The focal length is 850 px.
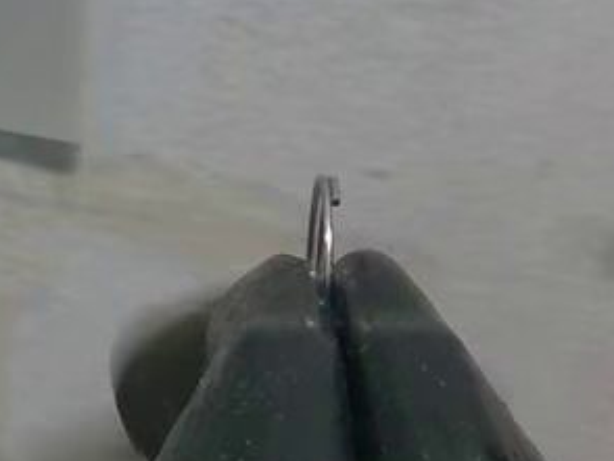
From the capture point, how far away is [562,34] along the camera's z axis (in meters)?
0.27

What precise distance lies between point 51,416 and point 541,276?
193 millimetres

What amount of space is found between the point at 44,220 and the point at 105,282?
0.103 feet

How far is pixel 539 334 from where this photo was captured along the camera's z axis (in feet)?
0.98

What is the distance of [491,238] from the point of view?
11.34 inches

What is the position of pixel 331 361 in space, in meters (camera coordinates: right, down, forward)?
(0.002, 0.011, 0.073)

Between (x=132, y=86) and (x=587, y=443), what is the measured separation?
0.20 m

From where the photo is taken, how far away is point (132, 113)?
28.3cm

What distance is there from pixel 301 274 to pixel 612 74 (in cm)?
20.9

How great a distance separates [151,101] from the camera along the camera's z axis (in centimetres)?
28.1

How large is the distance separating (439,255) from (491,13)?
8.0cm

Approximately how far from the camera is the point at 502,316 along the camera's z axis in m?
0.30

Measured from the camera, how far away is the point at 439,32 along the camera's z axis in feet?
0.88

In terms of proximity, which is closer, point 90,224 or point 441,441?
point 441,441

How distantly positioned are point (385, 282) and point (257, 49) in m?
0.20

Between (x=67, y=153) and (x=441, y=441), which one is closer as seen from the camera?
(x=441, y=441)

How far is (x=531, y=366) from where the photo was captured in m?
0.30

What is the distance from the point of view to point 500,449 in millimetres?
66

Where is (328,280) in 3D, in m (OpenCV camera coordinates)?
(0.002, 0.005, 0.090)

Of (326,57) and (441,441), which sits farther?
(326,57)

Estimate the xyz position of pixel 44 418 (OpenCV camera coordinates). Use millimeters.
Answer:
(-105, 75, 330)
